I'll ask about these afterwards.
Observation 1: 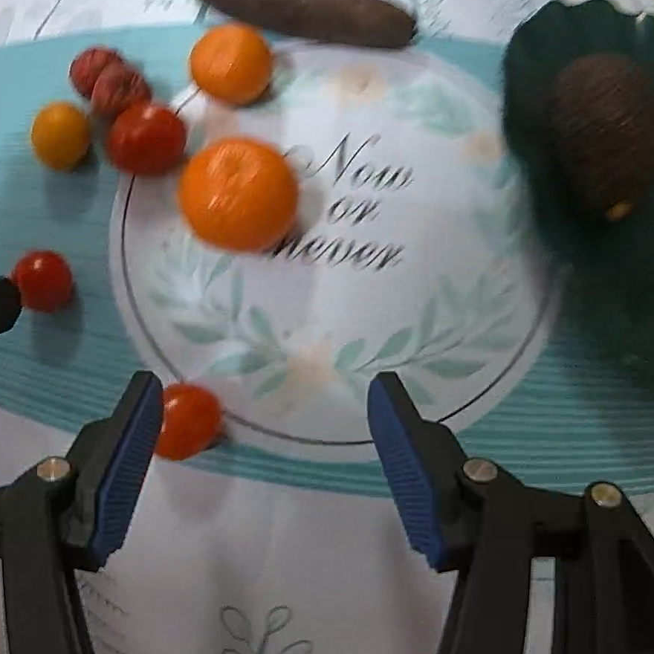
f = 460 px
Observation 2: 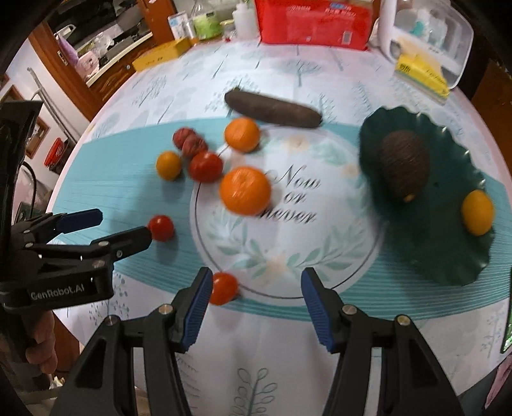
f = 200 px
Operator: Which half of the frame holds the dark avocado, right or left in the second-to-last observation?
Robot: right
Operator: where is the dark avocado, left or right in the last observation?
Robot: right
